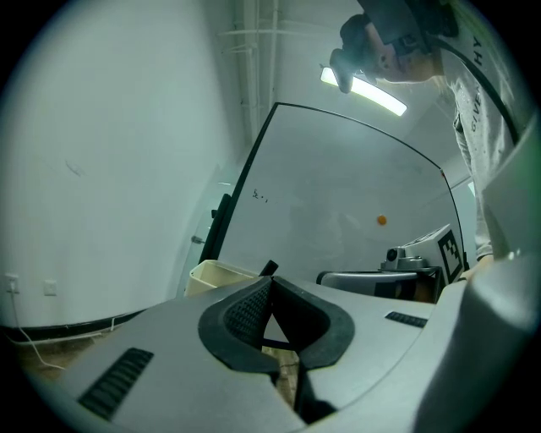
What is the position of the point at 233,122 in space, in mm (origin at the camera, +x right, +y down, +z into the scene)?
(-627, -1583, 1838)

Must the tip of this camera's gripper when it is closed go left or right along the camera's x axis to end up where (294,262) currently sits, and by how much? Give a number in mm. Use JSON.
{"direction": "right", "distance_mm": 49}

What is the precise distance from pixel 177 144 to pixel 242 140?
63.01 inches

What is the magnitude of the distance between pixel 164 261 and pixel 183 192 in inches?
32.04

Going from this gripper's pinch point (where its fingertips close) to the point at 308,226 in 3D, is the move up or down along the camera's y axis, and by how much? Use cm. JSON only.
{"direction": "up", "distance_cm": 2.5}

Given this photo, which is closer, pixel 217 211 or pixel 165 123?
pixel 217 211

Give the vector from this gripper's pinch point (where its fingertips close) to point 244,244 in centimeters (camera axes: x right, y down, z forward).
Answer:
(-7.2, 2.0, 19.7)

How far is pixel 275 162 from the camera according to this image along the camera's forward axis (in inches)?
15.40

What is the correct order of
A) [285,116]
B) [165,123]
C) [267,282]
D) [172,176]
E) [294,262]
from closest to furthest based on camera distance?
1. [267,282]
2. [294,262]
3. [285,116]
4. [165,123]
5. [172,176]

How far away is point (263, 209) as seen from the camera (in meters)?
0.34

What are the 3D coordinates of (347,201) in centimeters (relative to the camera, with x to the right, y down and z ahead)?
(22.8, -4.1, 34.7)

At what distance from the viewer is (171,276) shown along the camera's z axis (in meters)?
1.25

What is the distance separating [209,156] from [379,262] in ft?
6.40

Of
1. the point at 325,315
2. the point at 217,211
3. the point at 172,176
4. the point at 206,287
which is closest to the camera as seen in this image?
the point at 325,315

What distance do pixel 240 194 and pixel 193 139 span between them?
138.4 cm

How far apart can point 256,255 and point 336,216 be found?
24.1 centimetres

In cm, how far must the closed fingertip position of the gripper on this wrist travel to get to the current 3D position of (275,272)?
19.2

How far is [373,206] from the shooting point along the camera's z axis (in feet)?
1.12

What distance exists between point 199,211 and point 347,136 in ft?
5.91

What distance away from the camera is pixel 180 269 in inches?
55.35

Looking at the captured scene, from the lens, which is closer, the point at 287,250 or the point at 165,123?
the point at 287,250

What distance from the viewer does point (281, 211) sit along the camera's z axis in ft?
1.10

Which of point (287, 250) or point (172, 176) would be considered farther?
point (172, 176)

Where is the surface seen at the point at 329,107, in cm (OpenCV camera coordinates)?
(103.3, -190.4, 174.0)

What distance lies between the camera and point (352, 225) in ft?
1.06

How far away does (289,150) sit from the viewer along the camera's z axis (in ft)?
1.35

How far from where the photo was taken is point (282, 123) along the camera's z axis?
18.39 inches
